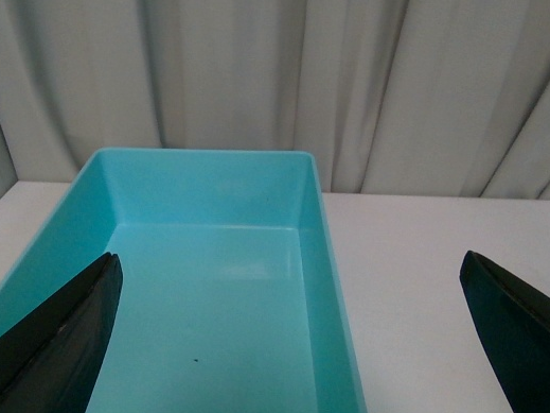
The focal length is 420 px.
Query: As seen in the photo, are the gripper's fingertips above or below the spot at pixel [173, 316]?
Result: Above.
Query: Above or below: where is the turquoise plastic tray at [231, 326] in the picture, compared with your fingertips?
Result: Below.
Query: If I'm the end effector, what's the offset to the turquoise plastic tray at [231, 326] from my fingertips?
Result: Left: 0.022 m / down: 0.251 m / forward: 0.186 m.
